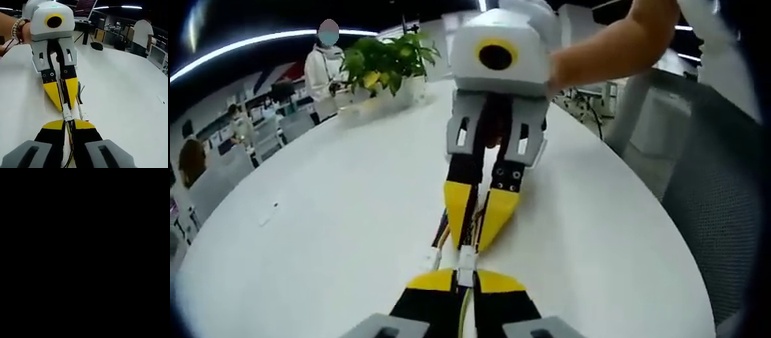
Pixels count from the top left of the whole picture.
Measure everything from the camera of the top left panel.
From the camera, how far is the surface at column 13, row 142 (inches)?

Approx. 3.1 inches.

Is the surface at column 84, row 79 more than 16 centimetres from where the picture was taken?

Yes.

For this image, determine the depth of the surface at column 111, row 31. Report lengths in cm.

Approx. 452.3 centimetres.

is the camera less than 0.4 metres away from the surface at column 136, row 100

Yes.

